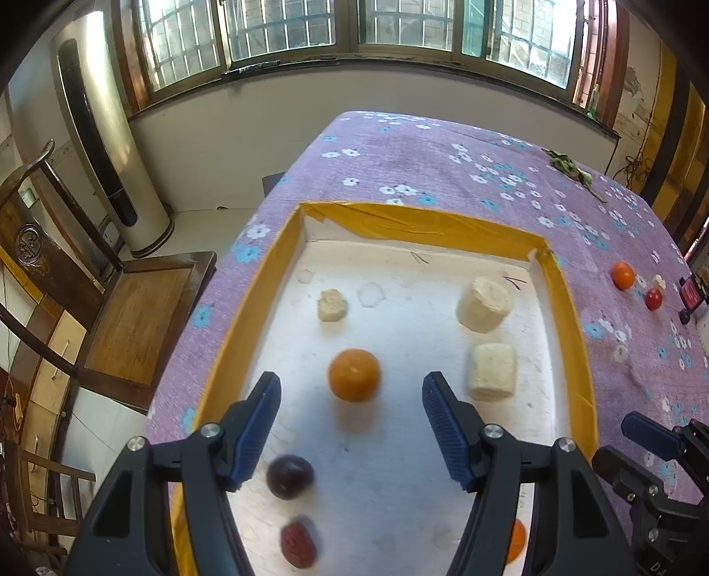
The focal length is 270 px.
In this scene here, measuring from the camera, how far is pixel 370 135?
0.402 m

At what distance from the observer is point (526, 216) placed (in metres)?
0.279

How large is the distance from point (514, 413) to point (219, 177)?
1.725m

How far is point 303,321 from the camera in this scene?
0.658ft

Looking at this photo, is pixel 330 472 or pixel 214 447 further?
pixel 330 472

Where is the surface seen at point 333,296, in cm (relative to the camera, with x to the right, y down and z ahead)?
(-1.2, -0.6, 19.6)

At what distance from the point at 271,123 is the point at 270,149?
6.04 inches

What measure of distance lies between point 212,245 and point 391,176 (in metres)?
1.383

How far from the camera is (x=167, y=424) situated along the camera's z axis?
148 millimetres

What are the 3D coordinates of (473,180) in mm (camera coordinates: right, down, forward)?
(170, -171, 320)

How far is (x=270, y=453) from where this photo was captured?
0.146 m

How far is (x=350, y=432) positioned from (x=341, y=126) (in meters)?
0.508

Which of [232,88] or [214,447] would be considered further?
[232,88]

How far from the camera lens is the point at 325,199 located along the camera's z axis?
287 mm

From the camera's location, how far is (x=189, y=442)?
0.065m

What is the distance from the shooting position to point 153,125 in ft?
3.379

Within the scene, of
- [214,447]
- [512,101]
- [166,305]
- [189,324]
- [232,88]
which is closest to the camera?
[214,447]
